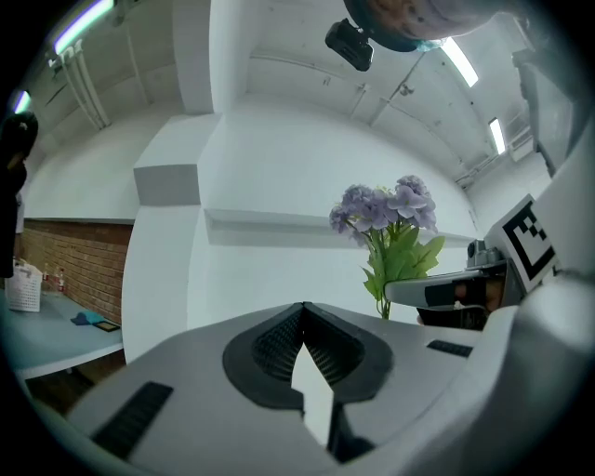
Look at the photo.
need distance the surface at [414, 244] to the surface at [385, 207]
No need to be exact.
~2 in
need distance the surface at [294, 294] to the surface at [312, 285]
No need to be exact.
~2 in
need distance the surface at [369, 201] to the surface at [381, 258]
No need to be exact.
~3 in
